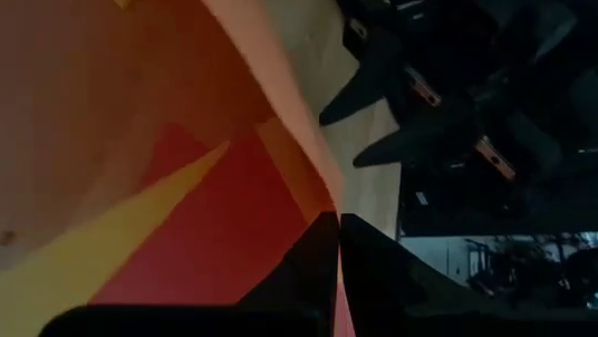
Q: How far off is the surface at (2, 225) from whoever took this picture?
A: Roughly 13 centimeters from the viewpoint.
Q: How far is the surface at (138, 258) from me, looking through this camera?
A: It's 17 centimeters away.
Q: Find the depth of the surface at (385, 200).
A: Close to 47 centimeters.
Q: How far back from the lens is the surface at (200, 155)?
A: 21 centimeters.
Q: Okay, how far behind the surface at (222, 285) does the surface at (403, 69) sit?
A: 5 centimeters.
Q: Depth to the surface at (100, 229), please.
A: It's 16 centimeters away.
